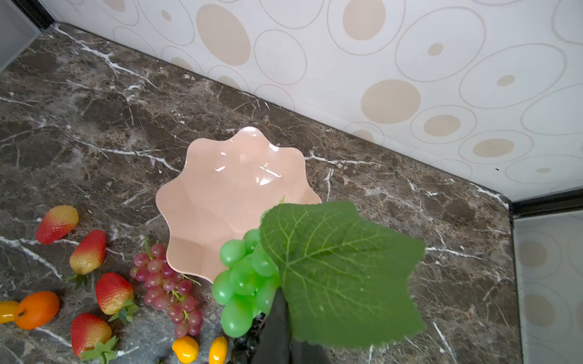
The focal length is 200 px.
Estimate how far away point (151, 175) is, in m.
0.38
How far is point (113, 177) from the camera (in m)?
0.37
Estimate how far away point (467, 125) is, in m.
0.38
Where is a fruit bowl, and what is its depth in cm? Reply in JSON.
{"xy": [240, 173], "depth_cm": 39.7}
